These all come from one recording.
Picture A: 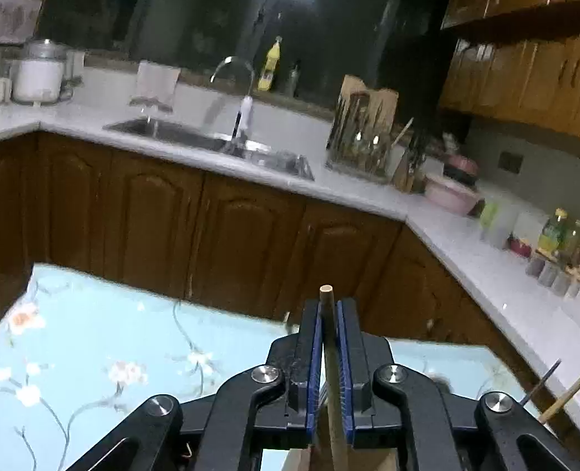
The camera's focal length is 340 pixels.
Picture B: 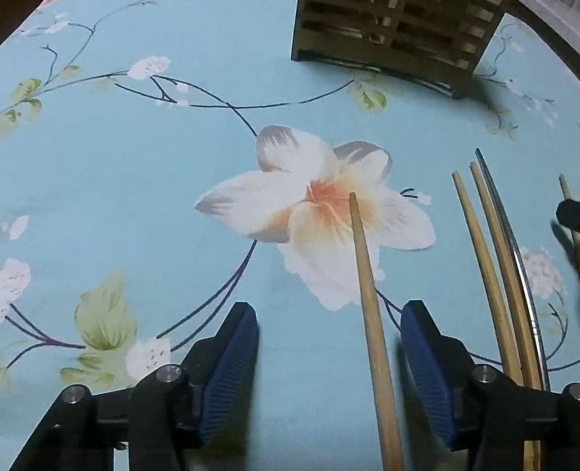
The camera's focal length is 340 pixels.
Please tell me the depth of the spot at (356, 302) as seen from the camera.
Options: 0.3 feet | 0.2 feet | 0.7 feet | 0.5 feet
0.5 feet
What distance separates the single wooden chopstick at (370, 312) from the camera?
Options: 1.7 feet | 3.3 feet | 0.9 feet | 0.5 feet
0.5 feet
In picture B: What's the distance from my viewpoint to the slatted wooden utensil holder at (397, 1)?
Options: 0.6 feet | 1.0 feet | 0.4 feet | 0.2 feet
0.6 feet
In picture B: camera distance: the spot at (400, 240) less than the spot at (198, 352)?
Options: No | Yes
No
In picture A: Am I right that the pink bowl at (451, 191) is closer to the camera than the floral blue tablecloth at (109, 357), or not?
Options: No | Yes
No
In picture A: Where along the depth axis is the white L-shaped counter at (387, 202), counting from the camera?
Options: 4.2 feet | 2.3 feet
4.2 feet
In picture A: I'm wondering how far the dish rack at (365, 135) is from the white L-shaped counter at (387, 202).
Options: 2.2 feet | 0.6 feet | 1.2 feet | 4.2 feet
1.2 feet
